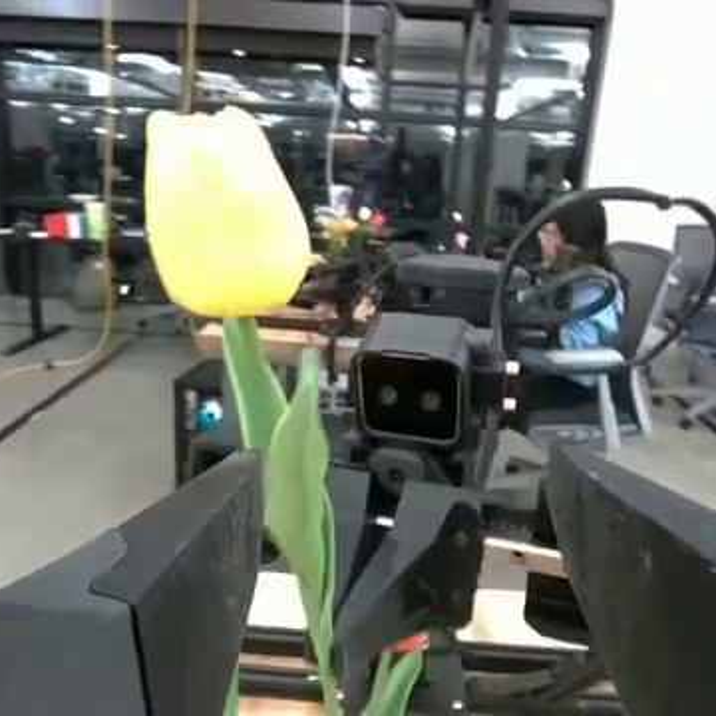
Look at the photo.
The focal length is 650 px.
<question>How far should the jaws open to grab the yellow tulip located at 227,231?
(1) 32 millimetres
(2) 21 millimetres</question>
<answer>(1)</answer>
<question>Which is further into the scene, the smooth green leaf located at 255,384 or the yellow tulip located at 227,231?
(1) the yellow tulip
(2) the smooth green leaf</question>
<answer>(2)</answer>
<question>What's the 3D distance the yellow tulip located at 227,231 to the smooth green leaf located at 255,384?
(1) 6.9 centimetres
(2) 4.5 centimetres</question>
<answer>(2)</answer>
